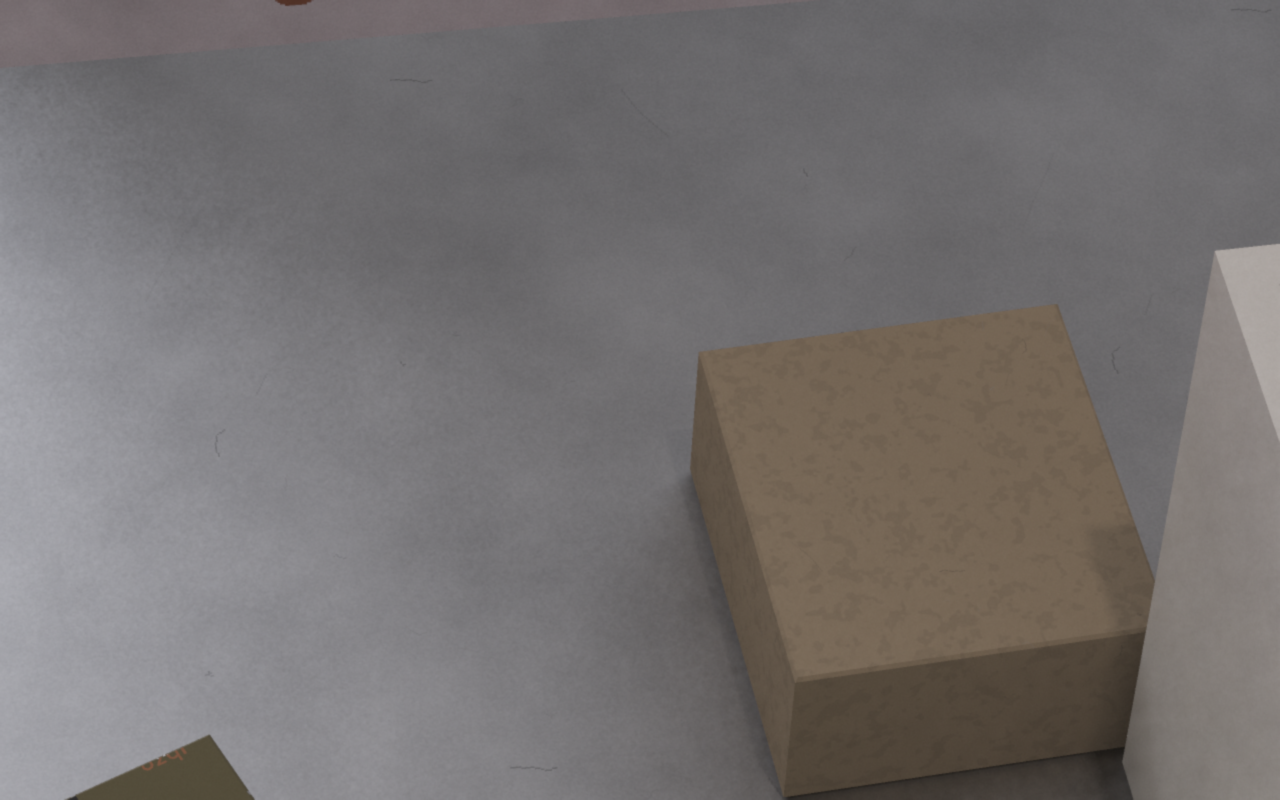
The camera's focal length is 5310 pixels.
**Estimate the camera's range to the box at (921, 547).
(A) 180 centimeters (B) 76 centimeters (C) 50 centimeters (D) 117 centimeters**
D

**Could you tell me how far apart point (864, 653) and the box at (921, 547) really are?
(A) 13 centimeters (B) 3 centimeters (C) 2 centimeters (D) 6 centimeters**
B

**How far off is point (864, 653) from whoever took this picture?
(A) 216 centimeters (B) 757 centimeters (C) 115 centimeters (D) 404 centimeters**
C

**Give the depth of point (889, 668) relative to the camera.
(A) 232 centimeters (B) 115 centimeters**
B

